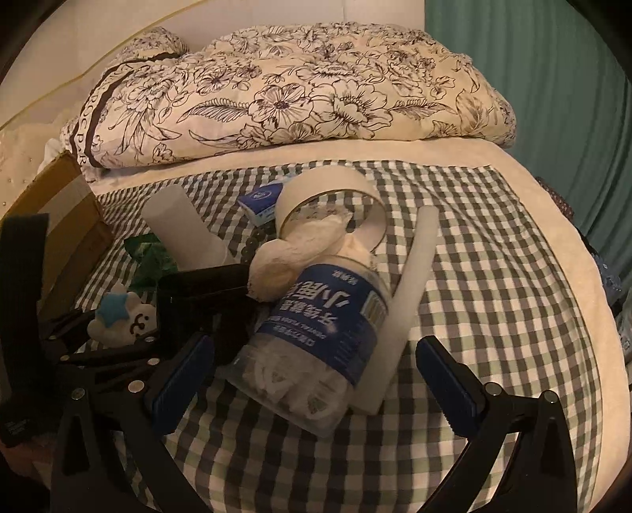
Give the depth of the spot at pixel column 394, row 173 relative to the camera. Use m.
0.270
Tell me if the spot at pixel column 424, row 249 is nearer to the camera than 0.1 m. True or false?
False
Depth estimate for the spot at pixel column 489, row 309, please. Use m.
0.150
Please report the distance between the lens and the spot at pixel column 474, row 180. Use m.
0.251
Guess how far the spot at pixel column 383, row 256 is from the lens. Use m.
0.200
What is the distance between the spot at pixel column 474, row 180 and the spot at pixel column 417, row 103, measured point to point? Use m.
0.190
Please determine whether the spot at pixel column 188, row 444 is closer to the camera than the spot at pixel column 417, row 103. True or false?
True
